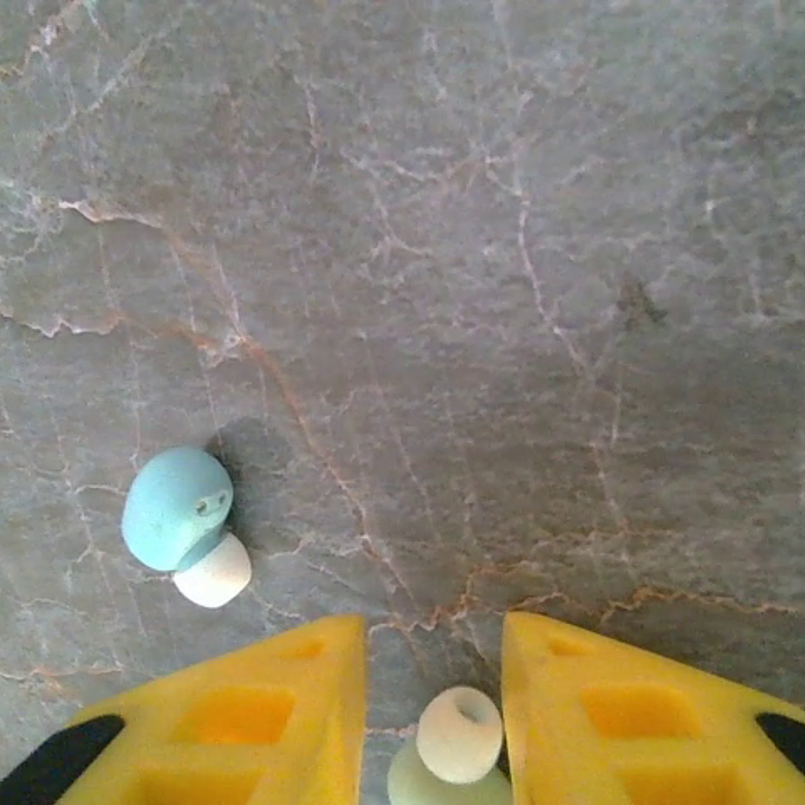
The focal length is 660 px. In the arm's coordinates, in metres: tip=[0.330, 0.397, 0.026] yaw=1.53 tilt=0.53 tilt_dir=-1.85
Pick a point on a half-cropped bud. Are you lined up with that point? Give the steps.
Half-cropped bud: pixel (460, 733)
Where the gripper would land: (449, 627)
Error right in the image ≈ 0.005 m
Error up in the image ≈ -0.012 m
Image right, in the arm's axes = (cos(yaw), sin(yaw)) = (cos(1.53), sin(1.53)) = (0.041, 0.999)
Image up, in the arm's axes = (-sin(yaw), cos(yaw)) = (-0.999, 0.041)
Move = error right × image right + error up × image up = 0.005 × (0.041, 0.999) + (-0.012) × (-0.999, 0.041) = (0.012, 0.005) m
Goal = tip + move = (0.330, 0.397) + (0.012, 0.005) = (0.342, 0.402) m
Distance to move = √(0.012² + 0.005²) = 0.013 m
Lined up (within 0.02 m)? 0.013 < 0.02, so yes
